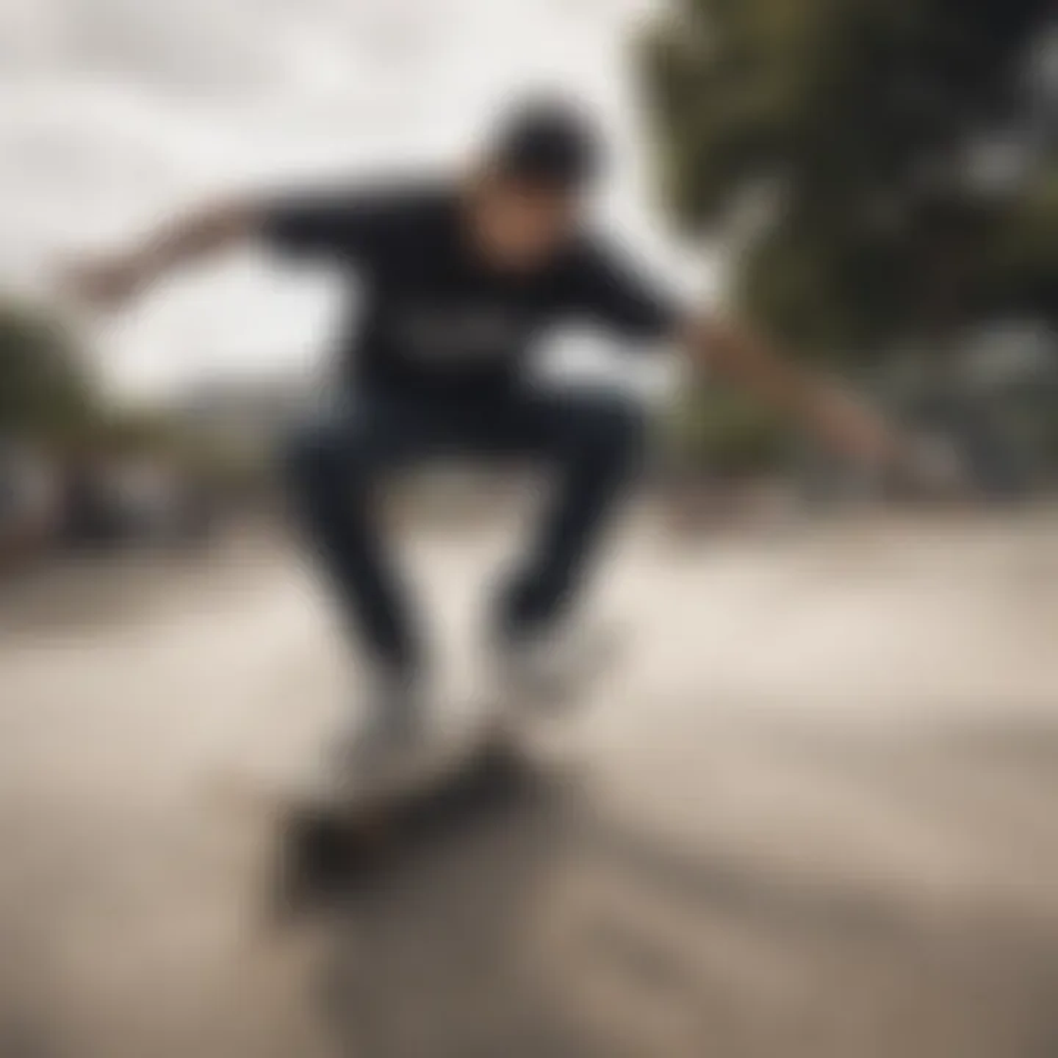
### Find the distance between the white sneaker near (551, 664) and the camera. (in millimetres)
2746 millimetres, roughly.

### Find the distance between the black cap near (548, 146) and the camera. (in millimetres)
It's roughly 2554 millimetres from the lens.

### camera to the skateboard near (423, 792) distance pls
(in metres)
Around 2.568 metres.

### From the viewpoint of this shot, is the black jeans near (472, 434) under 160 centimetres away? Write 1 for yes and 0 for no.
0

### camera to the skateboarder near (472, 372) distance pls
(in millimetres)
Estimated at 2687 millimetres.

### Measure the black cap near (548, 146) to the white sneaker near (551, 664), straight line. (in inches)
Close to 35.6 inches.

